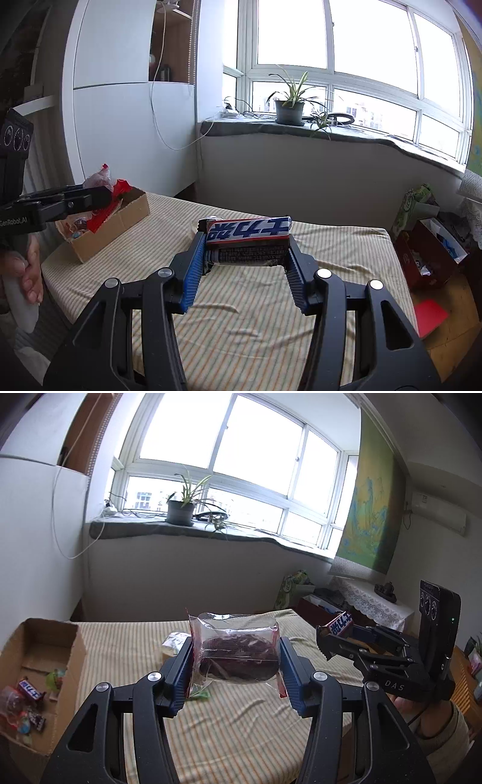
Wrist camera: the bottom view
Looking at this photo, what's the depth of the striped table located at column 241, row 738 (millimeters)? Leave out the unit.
215
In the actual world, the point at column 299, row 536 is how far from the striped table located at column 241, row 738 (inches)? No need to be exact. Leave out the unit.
84
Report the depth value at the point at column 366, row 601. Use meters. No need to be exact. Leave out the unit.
1.07
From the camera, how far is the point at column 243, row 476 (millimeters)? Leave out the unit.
1460
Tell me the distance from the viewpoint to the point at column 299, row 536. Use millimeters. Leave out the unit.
2010
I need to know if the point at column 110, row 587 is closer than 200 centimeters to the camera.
yes
